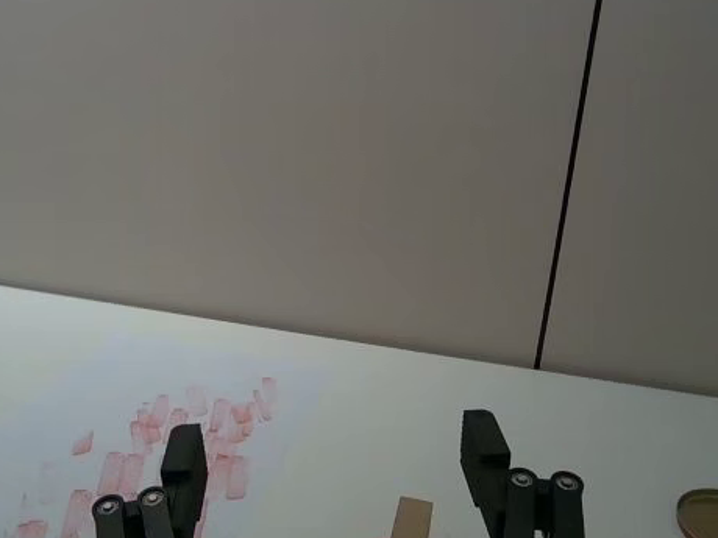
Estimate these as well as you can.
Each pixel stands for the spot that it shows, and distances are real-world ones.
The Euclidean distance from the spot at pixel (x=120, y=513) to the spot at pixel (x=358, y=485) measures 28.1 cm.
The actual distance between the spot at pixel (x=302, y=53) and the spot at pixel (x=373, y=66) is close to 5.8 cm.
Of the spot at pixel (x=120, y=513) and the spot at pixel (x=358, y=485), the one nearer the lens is the spot at pixel (x=120, y=513).
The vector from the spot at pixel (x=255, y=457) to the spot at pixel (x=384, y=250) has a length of 20.4 cm.
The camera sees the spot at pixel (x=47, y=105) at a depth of 55.4 cm.
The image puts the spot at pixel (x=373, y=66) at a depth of 47.1 cm.
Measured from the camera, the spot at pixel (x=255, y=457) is 41.3 cm away.
